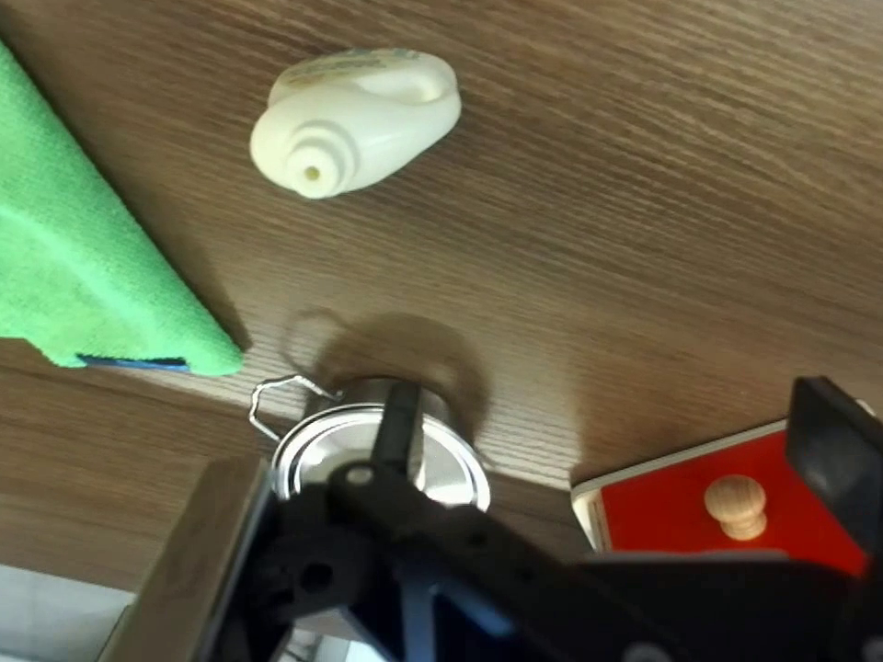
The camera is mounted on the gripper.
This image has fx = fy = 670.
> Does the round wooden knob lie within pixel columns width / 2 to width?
Yes.
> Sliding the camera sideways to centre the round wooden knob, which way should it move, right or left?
Right.
